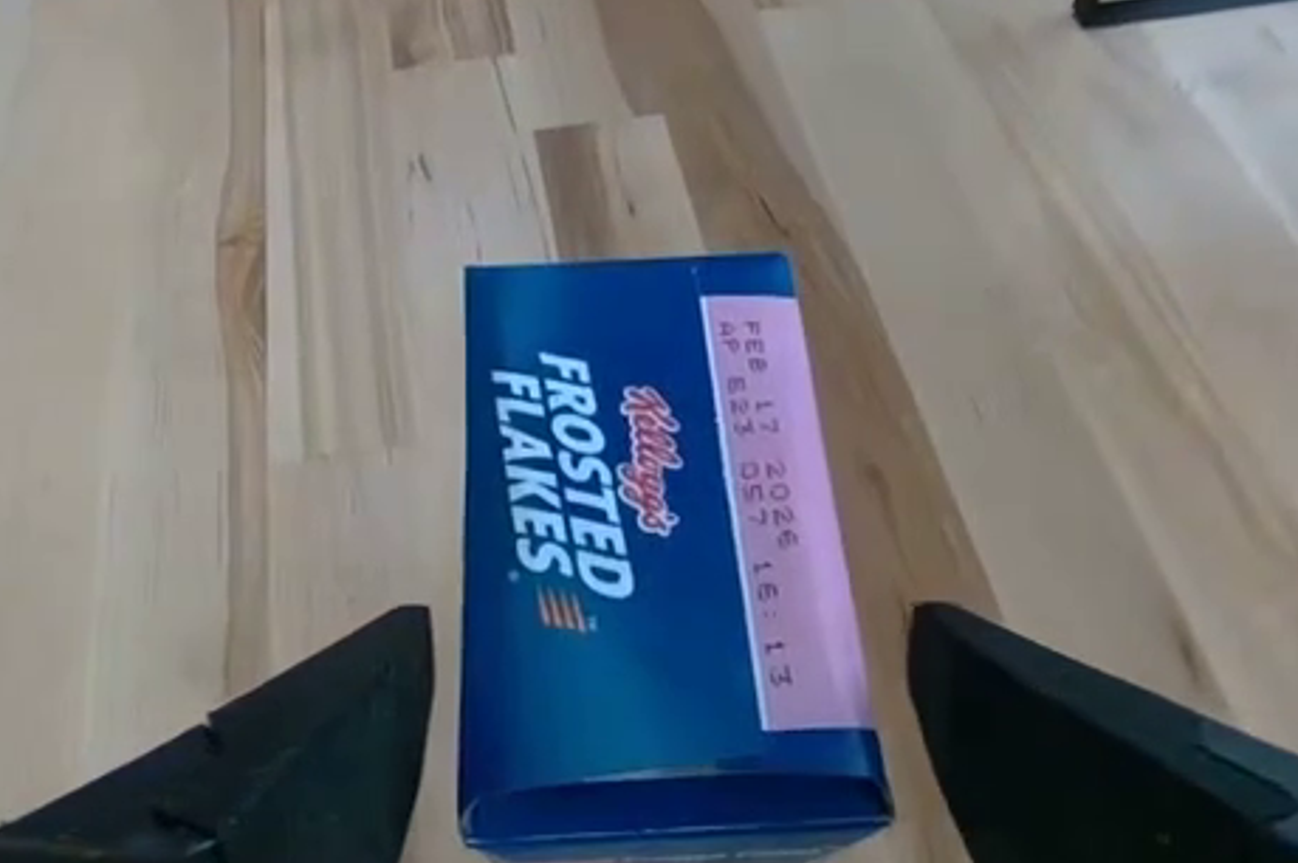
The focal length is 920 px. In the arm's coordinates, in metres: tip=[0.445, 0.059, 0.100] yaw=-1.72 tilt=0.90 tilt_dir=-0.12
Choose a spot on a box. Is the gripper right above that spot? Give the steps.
Box: pixel (670, 745)
Spot straight below the gripper: (684, 636)
Offset right in the picture ≈ -0.004 m
Offset up in the picture ≈ -0.017 m
Picture right, in the arm's axes = (cos(yaw), sin(yaw)) = (cos(-1.72), sin(-1.72)) = (-0.149, -0.989)
Picture up, in the arm's axes = (-sin(yaw), cos(yaw)) = (0.989, -0.149)
Move = offset right × picture right + offset up × picture up = -0.004 × (-0.149, -0.989) + (-0.017) × (0.989, -0.149) = (-0.016, 0.006) m
Goal = tip + move = (0.445, 0.059) + (-0.016, 0.006) = (0.429, 0.065) m
Distance to move = √((-0.016)² + 0.006²) = 0.017 m
Lined up (within 0.02 m)? 0.017 < 0.02, so yes
